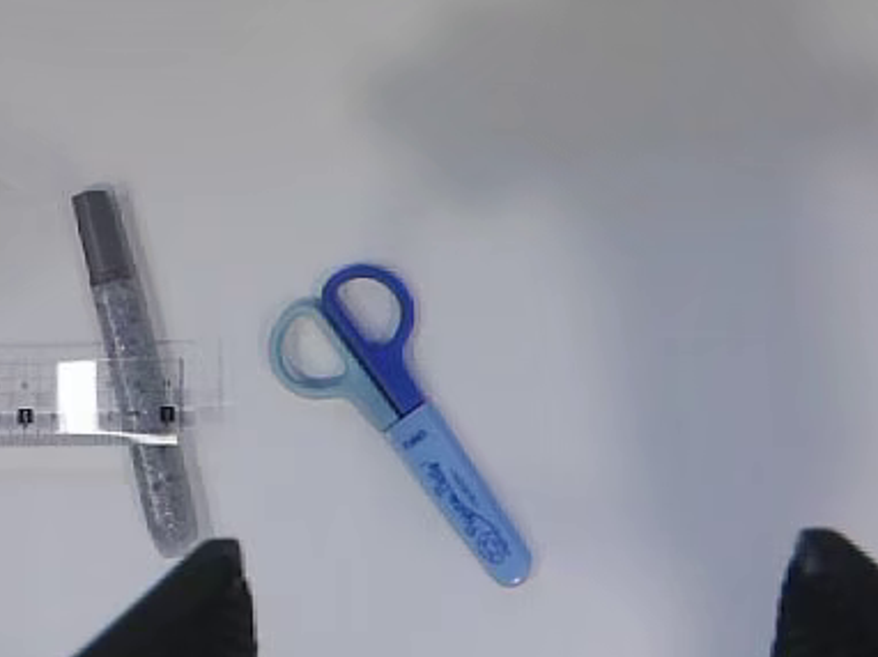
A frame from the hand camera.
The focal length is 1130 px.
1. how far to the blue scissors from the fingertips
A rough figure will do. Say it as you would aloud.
Eleven inches
